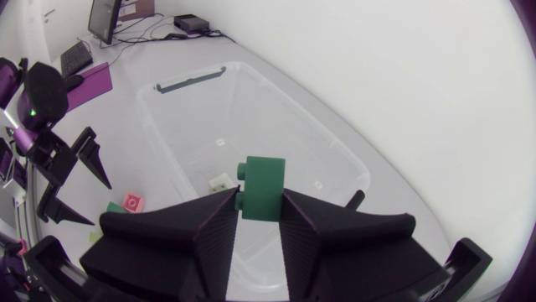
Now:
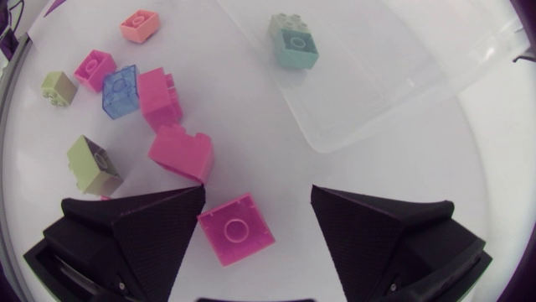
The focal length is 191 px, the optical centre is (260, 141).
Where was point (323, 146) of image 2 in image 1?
[244, 260]
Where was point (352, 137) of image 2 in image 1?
[261, 251]
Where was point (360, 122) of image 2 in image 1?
[267, 240]
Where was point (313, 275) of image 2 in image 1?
out of view
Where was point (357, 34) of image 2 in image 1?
hidden
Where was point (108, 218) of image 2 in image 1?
on the gripper
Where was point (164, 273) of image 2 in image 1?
on the gripper
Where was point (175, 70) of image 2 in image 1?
hidden
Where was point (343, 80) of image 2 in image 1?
hidden
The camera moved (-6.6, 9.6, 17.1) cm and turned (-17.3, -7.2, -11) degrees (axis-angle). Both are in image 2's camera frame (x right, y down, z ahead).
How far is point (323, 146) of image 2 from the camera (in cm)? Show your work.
Same point in image 1: (244, 260)
Lens distortion: too large to triangulate
Estimated depth ≈ 14.3 cm
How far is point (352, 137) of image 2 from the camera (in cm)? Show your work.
Same point in image 1: (261, 251)
Lens distortion: too large to triangulate
Estimated depth ≈ 15.1 cm
